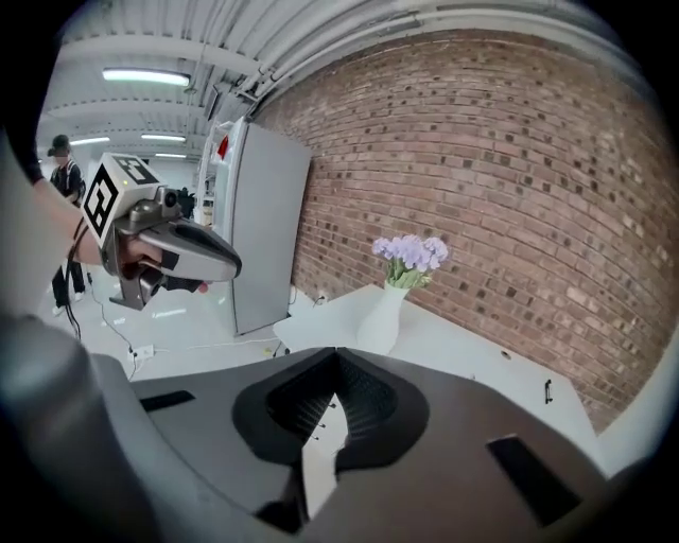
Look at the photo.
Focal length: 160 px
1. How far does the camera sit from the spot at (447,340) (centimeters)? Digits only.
52.1
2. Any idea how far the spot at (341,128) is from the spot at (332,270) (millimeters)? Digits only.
1043
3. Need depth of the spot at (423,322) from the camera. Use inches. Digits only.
24.4
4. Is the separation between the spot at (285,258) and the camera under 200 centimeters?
Yep
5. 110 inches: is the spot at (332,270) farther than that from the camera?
Nope
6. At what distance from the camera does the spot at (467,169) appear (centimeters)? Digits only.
53.6
